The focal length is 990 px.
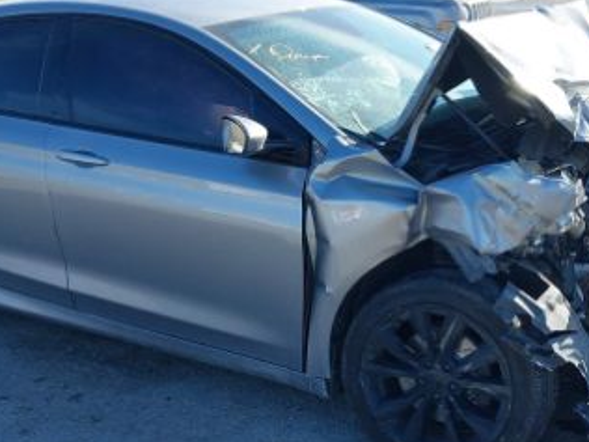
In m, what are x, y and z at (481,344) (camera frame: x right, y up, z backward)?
(0.66, -0.43, -3.48)

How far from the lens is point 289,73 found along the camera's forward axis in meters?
4.03

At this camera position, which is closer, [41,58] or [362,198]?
[362,198]

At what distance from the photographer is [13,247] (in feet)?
15.2

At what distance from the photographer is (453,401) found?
3.58m

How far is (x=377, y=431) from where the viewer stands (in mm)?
3733

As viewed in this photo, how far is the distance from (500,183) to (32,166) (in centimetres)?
212

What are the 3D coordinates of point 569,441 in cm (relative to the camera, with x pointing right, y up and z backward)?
(108, -86, -385)

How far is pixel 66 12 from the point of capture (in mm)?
4493

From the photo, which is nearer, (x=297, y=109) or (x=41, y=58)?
(x=297, y=109)

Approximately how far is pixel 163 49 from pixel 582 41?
180cm

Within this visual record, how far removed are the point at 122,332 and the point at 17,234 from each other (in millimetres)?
708

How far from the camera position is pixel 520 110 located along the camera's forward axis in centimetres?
364

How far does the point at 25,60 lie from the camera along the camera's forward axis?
4586 mm

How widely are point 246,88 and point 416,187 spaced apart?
2.71 ft

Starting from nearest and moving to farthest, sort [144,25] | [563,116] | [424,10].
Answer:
[563,116], [144,25], [424,10]

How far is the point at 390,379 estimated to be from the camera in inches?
147

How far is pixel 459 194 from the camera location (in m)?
3.43

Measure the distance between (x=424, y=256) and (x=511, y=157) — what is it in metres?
0.49

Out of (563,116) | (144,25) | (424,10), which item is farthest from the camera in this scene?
(424,10)

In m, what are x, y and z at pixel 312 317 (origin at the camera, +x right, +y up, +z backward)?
(0.07, -0.37, -3.78)

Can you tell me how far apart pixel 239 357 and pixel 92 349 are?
1.06 m

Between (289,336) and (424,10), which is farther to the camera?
(424,10)
